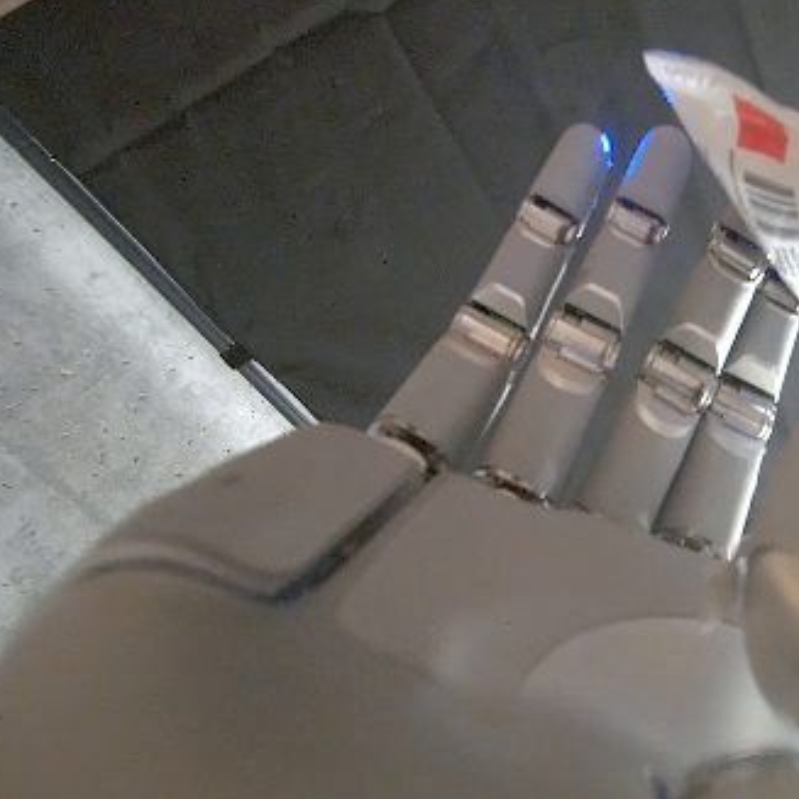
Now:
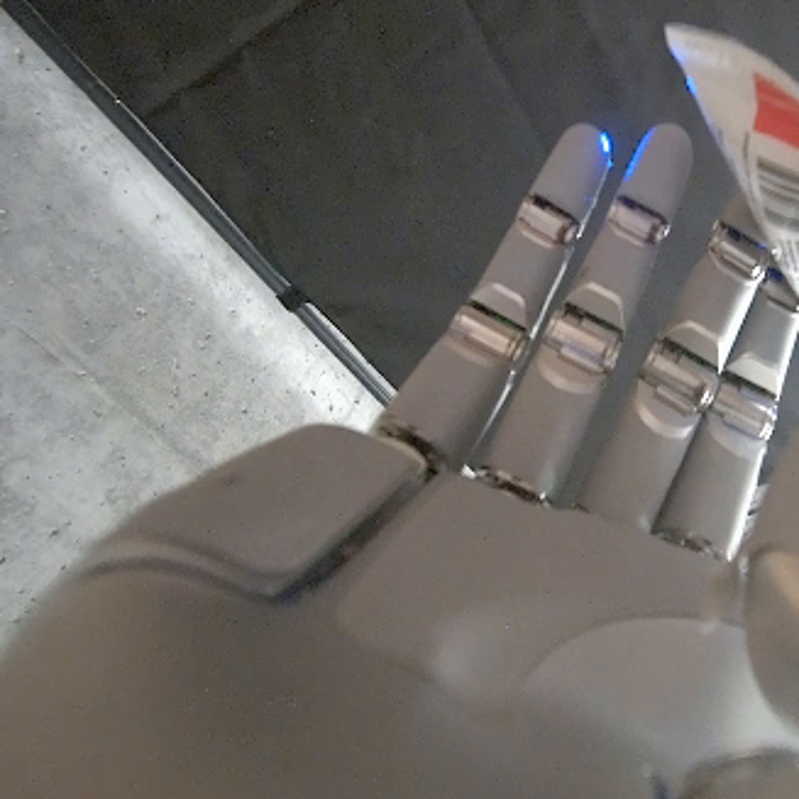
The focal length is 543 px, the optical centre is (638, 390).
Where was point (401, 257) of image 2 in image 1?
[352, 316]
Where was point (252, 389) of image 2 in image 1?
[189, 451]
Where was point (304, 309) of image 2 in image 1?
[248, 366]
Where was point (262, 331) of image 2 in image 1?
[203, 389]
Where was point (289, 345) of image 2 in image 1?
[233, 403]
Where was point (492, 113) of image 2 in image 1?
[444, 177]
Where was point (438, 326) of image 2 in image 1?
[396, 375]
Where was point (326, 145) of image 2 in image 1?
[273, 205]
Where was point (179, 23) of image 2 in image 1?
[121, 84]
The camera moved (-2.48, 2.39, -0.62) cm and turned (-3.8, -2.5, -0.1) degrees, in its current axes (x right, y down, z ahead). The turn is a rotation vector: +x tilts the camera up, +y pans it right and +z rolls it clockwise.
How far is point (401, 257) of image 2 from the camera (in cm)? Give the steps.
Same point in image 1: (352, 316)
Lens distortion: small, but non-square pixels can throw off triangulation
Estimated depth ~ 66.6 cm
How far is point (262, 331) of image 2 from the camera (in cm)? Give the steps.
Same point in image 1: (203, 389)
Lens distortion: small
Without the rotation = (203, 389) rotated by (3.8, 2.5, 0.1) degrees = (240, 353)
Disparity in x = 240 - 262 = -22 px
Pixels from centre = 240 - 638 = -398 px
Depth = (focal length * move right - pixels from centre * move ahead) / disparity = (543 * (-2.48) - (-398) * (-0.62)) / (-22) = (-1346.64 - 246.76) / (-22) = -1593.4 / (-22) = 72.4 cm
